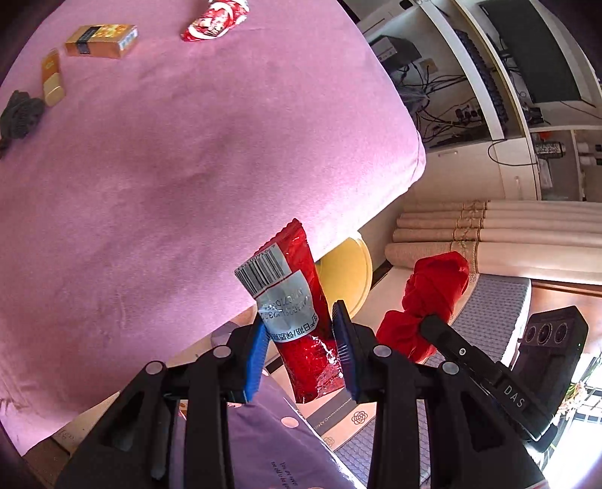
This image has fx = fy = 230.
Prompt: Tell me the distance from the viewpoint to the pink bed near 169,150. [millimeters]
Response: Approximately 192mm.

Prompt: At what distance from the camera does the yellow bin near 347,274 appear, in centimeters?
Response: Looks like 73.9cm.

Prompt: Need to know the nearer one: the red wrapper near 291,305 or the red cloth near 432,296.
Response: the red wrapper

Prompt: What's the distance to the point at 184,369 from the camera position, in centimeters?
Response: Approximately 6.9cm.

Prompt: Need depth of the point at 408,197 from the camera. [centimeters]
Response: That's 109.0cm.

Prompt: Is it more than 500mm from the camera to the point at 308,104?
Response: No

